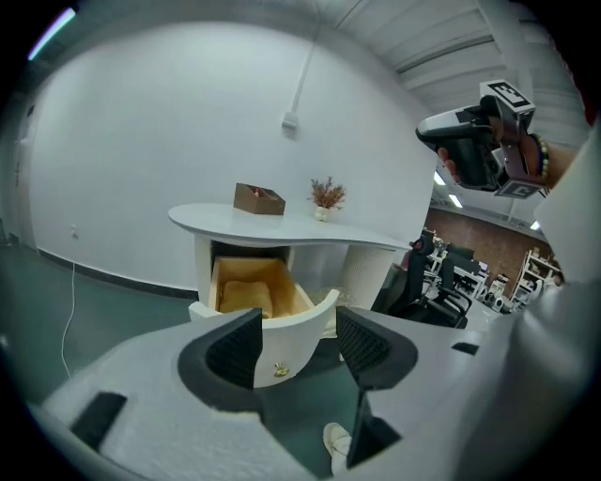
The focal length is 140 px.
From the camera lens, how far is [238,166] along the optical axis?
0.749m

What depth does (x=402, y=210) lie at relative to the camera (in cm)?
129.5

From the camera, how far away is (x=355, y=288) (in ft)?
2.562

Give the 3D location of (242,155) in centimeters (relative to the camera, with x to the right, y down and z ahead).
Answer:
(-33.8, -50.1, 73.4)

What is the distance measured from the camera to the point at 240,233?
283mm

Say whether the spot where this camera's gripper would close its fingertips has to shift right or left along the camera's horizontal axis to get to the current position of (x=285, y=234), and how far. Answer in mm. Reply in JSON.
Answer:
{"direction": "left", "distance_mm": 43}

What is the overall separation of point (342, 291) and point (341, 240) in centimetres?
40.8

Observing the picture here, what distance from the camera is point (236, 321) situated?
7.2 centimetres

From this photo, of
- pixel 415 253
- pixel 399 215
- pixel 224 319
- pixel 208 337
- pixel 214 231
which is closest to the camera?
pixel 208 337

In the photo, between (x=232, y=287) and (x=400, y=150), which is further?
(x=400, y=150)

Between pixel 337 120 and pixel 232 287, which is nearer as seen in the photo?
pixel 232 287

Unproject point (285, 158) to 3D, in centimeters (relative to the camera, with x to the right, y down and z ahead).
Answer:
(-8.7, -51.4, 81.6)

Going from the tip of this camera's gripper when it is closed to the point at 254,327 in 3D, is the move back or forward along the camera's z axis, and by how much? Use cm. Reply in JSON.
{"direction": "back", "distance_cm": 2.7}

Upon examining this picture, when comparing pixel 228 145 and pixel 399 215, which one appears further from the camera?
pixel 399 215

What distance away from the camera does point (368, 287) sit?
2.476 ft

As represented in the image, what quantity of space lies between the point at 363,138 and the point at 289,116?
611 mm

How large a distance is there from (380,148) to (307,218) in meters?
0.947

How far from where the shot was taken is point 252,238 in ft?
0.916

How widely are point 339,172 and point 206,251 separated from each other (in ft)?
3.170

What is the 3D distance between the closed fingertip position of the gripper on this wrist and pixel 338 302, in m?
0.612

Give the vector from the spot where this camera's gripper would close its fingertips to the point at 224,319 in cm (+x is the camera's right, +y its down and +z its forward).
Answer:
(-5.3, -0.5, -3.7)

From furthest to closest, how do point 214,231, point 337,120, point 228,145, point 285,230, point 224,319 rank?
1. point 337,120
2. point 228,145
3. point 285,230
4. point 214,231
5. point 224,319

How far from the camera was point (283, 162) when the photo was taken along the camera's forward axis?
0.820 m

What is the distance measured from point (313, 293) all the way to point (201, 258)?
0.521 meters

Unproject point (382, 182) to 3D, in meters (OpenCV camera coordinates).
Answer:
(0.735, -0.508, 1.101)

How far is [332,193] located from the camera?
82.9 centimetres

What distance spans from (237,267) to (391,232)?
58.05 inches
